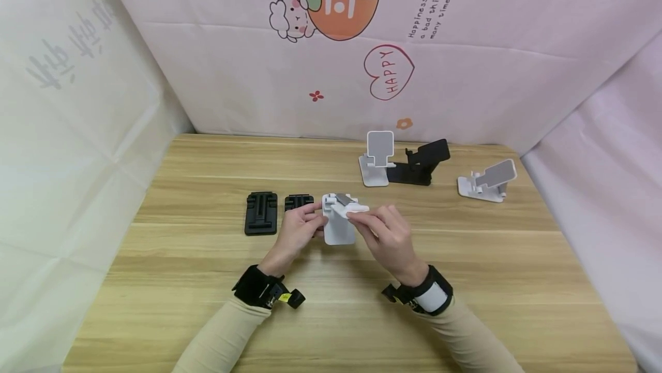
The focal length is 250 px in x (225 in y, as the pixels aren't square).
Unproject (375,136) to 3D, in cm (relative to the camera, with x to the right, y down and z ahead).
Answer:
(12.1, -13.3, 59.0)

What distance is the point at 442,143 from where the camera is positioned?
0.578m

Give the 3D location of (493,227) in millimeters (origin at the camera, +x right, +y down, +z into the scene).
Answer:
(406, 111, 593)

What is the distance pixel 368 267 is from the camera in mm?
528

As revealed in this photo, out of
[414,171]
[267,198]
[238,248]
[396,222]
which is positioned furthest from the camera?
[414,171]

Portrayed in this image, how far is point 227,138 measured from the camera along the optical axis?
0.719 meters

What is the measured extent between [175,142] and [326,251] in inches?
21.27

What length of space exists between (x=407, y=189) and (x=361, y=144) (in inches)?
8.06

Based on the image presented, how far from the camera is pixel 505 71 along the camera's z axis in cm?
54.9

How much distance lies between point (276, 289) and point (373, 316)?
21.2cm

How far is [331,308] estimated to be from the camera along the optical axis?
18.65 inches

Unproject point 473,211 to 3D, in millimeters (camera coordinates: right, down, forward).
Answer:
(372, 71, 615)

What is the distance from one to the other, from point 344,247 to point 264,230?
18.3cm

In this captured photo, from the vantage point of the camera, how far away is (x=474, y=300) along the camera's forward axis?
19.28 inches

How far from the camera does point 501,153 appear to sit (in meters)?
0.750

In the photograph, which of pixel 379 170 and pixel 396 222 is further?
pixel 379 170

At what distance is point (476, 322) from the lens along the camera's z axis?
0.377 metres

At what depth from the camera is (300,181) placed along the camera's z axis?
25.05 inches

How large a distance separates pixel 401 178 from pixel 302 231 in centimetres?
35.1

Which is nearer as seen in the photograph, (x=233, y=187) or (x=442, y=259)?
(x=442, y=259)

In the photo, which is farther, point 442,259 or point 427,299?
point 442,259

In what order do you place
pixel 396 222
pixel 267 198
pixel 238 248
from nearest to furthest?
pixel 396 222
pixel 238 248
pixel 267 198

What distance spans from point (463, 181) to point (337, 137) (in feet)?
1.239
